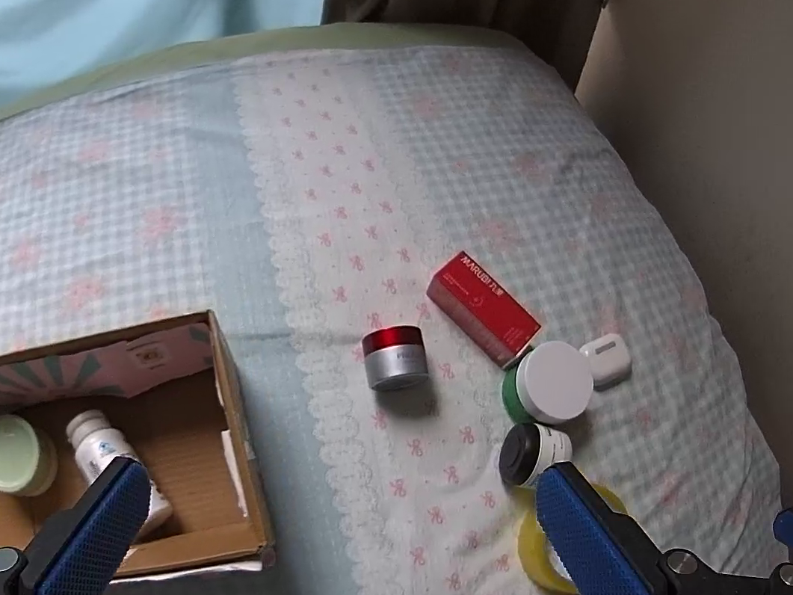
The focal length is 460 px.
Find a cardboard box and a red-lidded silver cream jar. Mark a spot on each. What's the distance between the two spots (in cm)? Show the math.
Cardboard box: pixel (475, 302), depth ~ 39.6 cm
Red-lidded silver cream jar: pixel (396, 362), depth ~ 36.3 cm
Gap in the image plane ~ 9.0 cm
Depth gap = 39.6 - 36.3 = 3.3 cm
Distance = sqrt(gap in the image plane**2 + depth gap**2) = sqrt(9.0**2 + 3.3**2) = 9.6 cm
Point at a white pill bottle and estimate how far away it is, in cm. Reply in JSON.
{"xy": [97, 443], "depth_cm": 31.9}
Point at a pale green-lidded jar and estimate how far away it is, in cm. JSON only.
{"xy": [18, 460], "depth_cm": 30.7}
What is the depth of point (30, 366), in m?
0.302
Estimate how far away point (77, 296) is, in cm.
41.2
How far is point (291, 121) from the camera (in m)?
0.518
